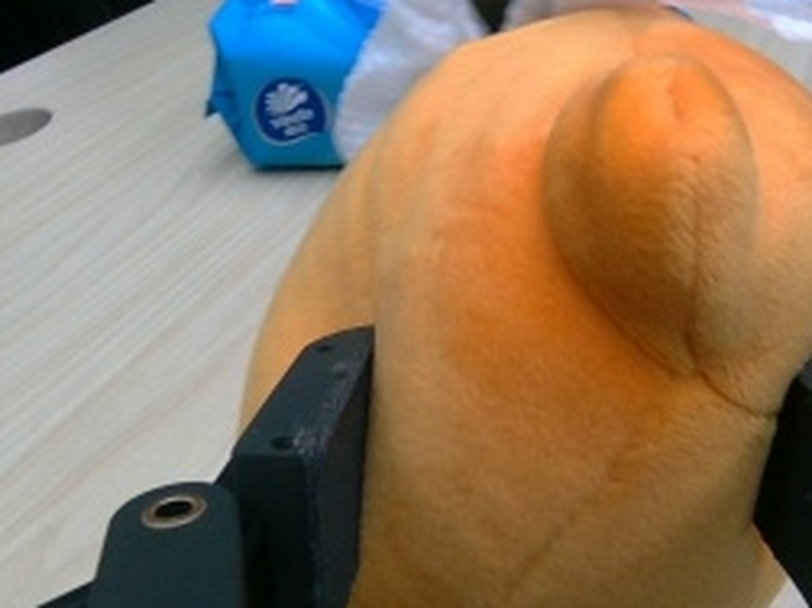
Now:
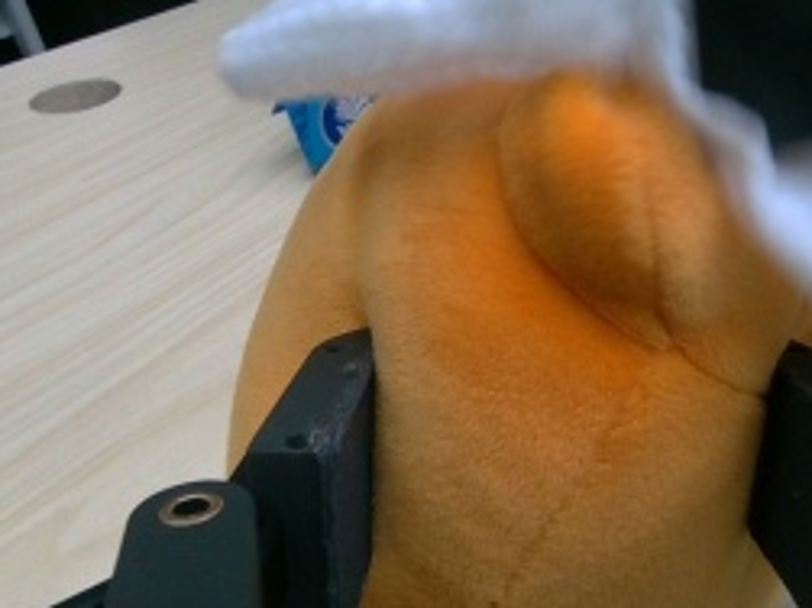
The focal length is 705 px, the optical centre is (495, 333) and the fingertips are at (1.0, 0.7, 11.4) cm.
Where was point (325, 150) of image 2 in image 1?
[267, 147]
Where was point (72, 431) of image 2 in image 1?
[46, 452]
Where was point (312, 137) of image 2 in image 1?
[248, 135]
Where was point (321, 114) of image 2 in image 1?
[254, 110]
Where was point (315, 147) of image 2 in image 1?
[255, 145]
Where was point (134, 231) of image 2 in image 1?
[82, 253]
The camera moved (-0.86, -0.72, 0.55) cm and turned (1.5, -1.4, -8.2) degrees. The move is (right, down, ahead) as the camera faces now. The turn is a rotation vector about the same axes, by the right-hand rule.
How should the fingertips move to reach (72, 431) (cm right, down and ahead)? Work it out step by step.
In image 1: (46, 452)
Lens distortion: small
Corrected for the turn = (46, 452) rotated by (-1.5, 1.4, 8.2) degrees = (55, 406)
Shift in y = 406 - 431 = -25 px
Pixels from centre = 406 - 333 = 73 px
Depth = (focal length × move down - pixels from centre × move ahead) / shift = (705 × (-0.72) - 73 × 0.55) / (-25) = (-507.6 - 40.15) / (-25) = -547.75 / (-25) = 21.9 cm
Right of the camera ≈ -13.3 cm
Down from the camera ≈ 3.1 cm
From the fingertips = (right, down, depth) - fingertips = (-13.3, 3.1, 21.9) - (1.0, 0.7, 11.4) = (-14.3, 2.4, 10.5) cm
Is that point where the fingertips would close? no
